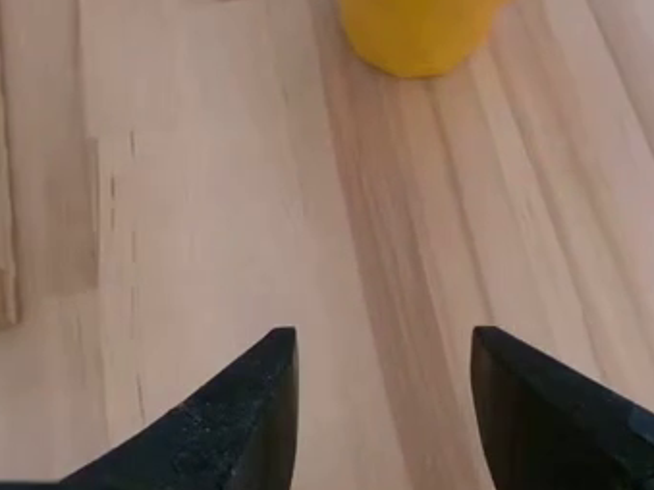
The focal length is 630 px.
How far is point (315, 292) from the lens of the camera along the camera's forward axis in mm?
265

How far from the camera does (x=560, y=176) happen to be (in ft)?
0.929

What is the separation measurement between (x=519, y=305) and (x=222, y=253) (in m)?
0.129

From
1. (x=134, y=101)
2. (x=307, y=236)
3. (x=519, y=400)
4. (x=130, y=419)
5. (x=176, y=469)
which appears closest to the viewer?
(x=176, y=469)

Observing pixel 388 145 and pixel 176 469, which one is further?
pixel 388 145

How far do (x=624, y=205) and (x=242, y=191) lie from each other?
0.171 meters

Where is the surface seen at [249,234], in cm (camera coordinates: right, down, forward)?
(-3.4, -0.5, 27.4)

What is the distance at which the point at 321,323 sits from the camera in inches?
10.27

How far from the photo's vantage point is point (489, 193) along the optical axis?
280 mm

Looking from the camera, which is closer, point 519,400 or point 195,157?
point 519,400

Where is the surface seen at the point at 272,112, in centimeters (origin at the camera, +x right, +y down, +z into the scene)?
(-2.5, -6.2, 29.4)

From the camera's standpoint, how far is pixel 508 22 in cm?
31.1

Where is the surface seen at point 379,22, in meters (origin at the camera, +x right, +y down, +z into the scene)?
(0.022, -0.095, 0.266)

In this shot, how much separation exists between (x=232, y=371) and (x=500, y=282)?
0.200m

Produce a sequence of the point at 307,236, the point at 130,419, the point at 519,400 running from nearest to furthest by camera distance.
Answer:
the point at 519,400
the point at 130,419
the point at 307,236

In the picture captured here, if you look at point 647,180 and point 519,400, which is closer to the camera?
point 519,400

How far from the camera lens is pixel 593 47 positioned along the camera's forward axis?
30.6cm

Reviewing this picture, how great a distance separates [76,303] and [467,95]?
0.657 feet

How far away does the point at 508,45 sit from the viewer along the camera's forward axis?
1.006ft

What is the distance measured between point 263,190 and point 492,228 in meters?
0.103

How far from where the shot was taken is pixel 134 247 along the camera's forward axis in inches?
10.70

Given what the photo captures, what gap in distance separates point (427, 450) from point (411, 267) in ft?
0.246

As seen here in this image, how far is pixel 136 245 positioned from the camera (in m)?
0.272
